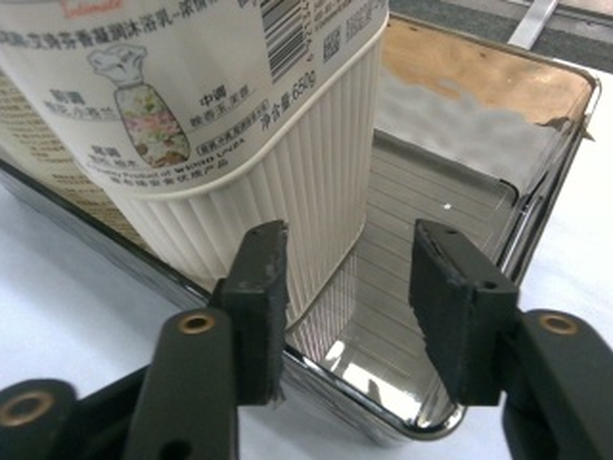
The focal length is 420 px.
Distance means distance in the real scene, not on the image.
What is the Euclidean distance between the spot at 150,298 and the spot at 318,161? They're about 12.4 centimetres apart.
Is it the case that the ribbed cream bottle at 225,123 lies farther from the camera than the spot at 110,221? No
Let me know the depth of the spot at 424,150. Maybe 23.9 centimetres.
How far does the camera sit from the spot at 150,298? The camera is 20.7 centimetres from the spot at 150,298.
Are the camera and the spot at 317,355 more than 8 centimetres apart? Yes
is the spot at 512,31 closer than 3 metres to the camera Yes
